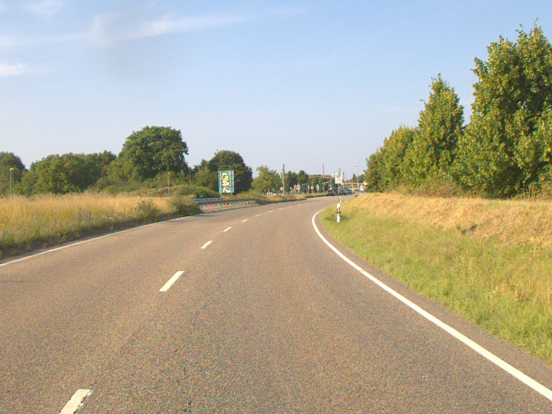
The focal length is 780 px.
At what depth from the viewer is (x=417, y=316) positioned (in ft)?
31.6

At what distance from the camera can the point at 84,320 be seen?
29.7ft

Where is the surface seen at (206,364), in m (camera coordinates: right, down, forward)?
(-0.62, 1.32, 6.87)

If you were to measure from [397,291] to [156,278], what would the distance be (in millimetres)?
4178

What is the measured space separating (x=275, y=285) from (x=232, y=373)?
6.22m

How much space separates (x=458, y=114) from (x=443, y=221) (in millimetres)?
21186

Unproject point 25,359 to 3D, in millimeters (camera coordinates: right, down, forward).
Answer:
(-2250, 1304, 6986)

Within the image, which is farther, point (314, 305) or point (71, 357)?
point (314, 305)

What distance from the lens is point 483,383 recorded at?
253 inches

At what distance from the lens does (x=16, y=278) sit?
13126 millimetres

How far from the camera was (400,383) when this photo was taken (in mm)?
6333

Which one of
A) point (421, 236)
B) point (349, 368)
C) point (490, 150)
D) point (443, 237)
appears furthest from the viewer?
point (490, 150)

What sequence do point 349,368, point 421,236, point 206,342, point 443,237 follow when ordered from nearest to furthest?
1. point 349,368
2. point 206,342
3. point 443,237
4. point 421,236

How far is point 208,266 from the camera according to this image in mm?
15794

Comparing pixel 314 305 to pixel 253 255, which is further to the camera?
pixel 253 255

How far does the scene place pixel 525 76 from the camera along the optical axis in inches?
974

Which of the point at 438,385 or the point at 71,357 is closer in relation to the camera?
the point at 438,385

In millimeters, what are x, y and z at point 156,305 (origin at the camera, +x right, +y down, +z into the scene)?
(-1584, 1244, 10317)

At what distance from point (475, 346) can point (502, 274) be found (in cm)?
452

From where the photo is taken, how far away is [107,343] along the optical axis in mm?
7788

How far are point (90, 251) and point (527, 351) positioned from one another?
13440 millimetres

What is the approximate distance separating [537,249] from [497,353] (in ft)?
17.0

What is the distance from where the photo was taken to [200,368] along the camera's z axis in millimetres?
6776
